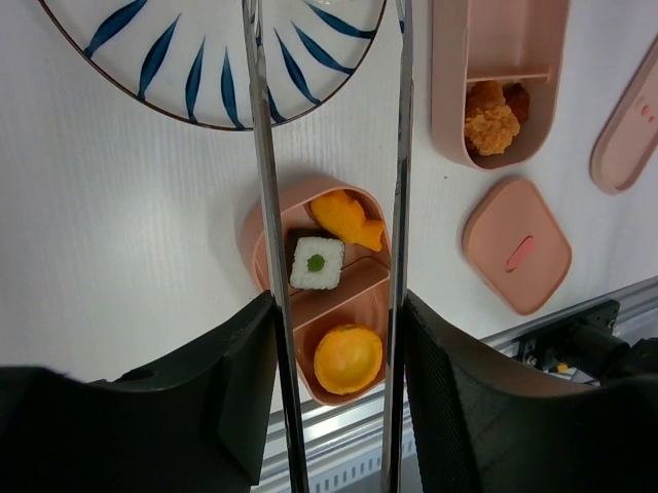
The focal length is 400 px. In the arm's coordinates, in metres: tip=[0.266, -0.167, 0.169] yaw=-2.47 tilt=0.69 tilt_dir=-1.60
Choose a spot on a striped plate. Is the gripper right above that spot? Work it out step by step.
Striped plate: pixel (172, 53)
Going straight down, the gripper lands at: (233, 204)
Offset right in the picture ~ -0.029 m
Offset up in the picture ~ 0.094 m
Picture right, in the arm's axes = (cos(yaw), sin(yaw)) = (cos(-2.47), sin(-2.47)) = (-0.783, -0.622)
Picture up, in the arm's axes = (-sin(yaw), cos(yaw)) = (0.622, -0.783)
Move = offset right * picture right + offset up * picture up = -0.029 * (-0.783, -0.622) + 0.094 * (0.622, -0.783) = (0.081, -0.056) m
Target = tip + move = (0.266, -0.167) + (0.081, -0.056) = (0.347, -0.223) m
Length of the move = sqrt(0.081**2 + (-0.056)**2) = 0.098 m
Lined up (within 0.02 m)? 0.098 >= 0.02, so no
